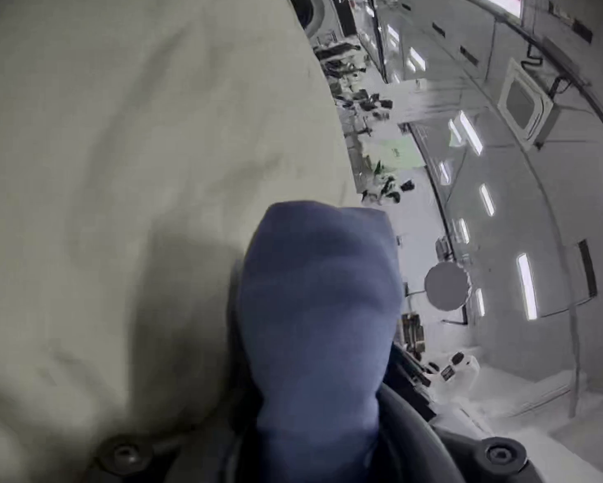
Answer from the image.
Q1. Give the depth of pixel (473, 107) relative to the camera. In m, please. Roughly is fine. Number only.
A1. 5.3

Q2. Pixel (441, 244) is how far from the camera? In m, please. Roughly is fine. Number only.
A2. 7.3

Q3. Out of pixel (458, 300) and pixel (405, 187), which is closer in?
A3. pixel (458, 300)

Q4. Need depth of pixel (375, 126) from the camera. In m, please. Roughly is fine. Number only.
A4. 6.5

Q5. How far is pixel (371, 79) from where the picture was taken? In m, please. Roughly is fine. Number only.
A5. 5.9

